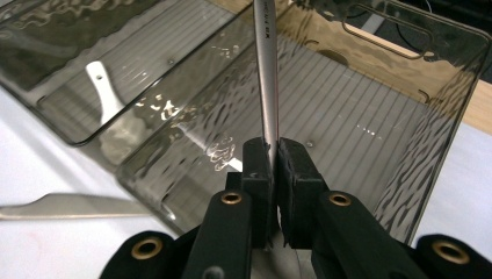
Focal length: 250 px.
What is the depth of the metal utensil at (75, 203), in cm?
21.7
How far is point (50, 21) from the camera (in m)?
0.250
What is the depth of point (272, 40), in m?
0.089
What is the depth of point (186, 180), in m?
0.221
